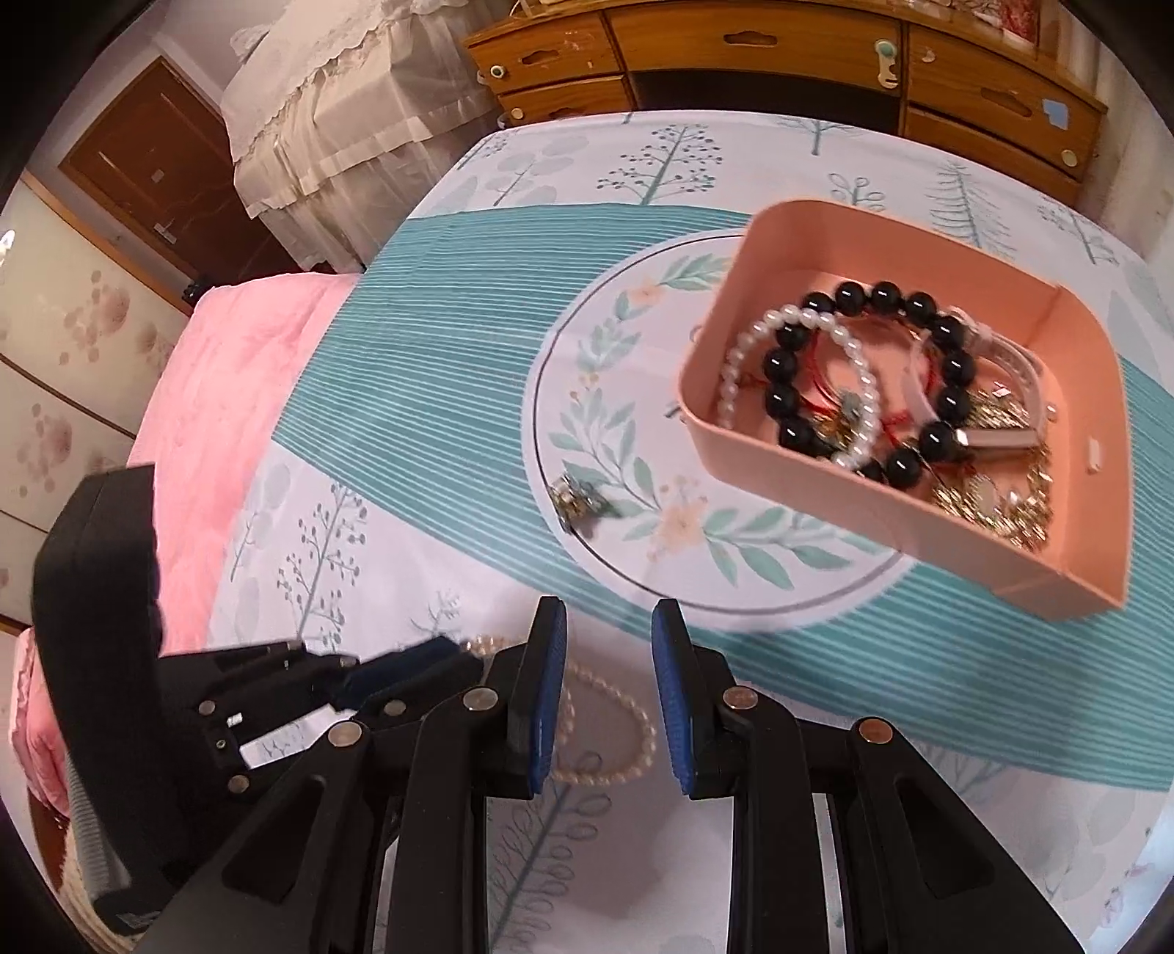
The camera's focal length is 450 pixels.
Given a 30 millimeters finger opening, is the small charm at (577, 501) too wide? (yes/no)
no
which direction does the pink tray at (800, 246) need to be dragged to reach the small charm at (577, 501), right or left?
left
From the small charm at (577, 501), which vertical direction in the image leads to the pink tray at (800, 246)? Say up or down.
up
